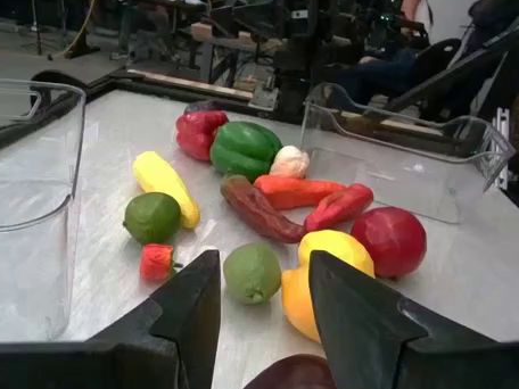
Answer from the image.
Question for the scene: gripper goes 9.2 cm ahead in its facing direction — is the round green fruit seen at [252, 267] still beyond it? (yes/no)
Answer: yes
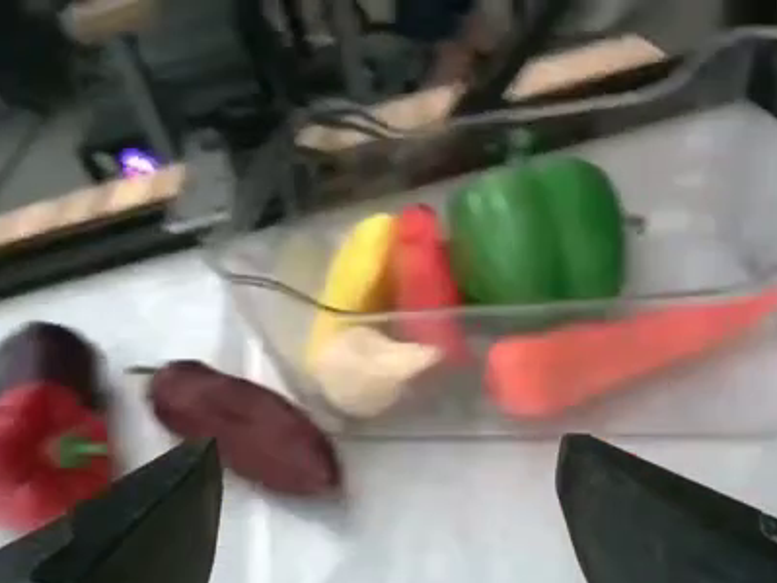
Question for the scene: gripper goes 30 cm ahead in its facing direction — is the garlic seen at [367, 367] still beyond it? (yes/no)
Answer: no
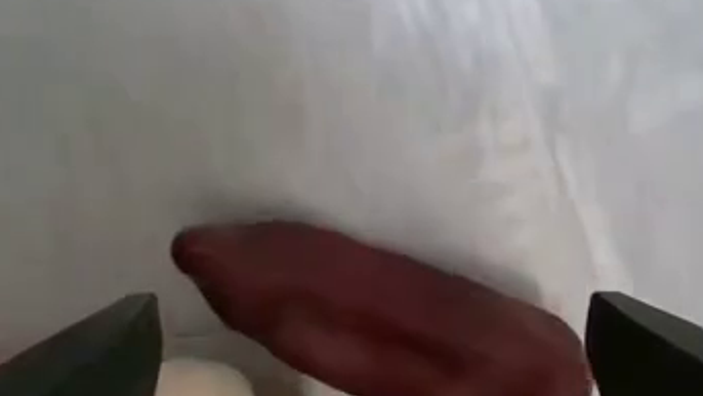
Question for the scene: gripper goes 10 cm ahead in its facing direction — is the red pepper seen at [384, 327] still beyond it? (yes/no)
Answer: no
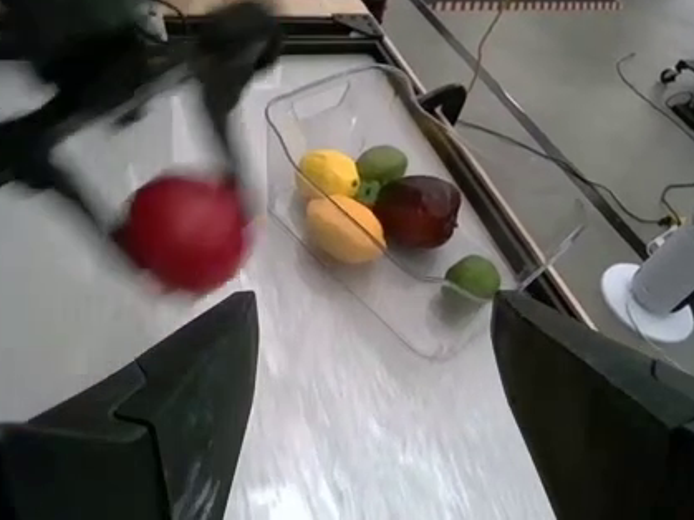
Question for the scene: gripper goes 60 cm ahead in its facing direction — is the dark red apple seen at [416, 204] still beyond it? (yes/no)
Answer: no
